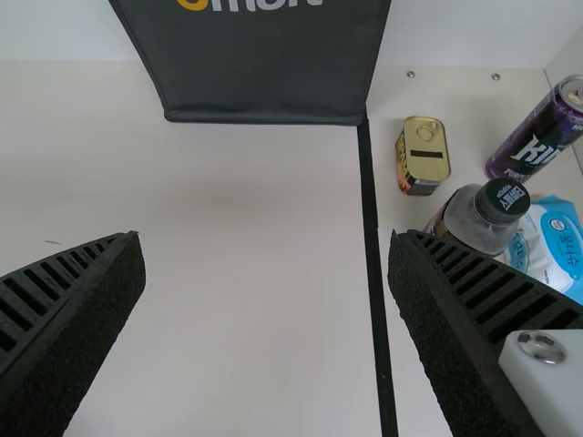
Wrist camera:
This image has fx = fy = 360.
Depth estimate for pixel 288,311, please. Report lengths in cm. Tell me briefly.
Pixel 288,311 has a depth from the camera of 42.8cm.
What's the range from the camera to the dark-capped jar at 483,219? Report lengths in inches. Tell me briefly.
The range from the camera to the dark-capped jar at 483,219 is 12.5in.
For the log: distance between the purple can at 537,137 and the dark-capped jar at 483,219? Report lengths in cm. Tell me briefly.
The distance from the purple can at 537,137 to the dark-capped jar at 483,219 is 18.2cm.
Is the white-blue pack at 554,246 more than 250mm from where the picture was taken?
yes
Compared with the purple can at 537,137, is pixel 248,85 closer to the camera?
no
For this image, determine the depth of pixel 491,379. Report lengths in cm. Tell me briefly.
Pixel 491,379 has a depth from the camera of 6.1cm.
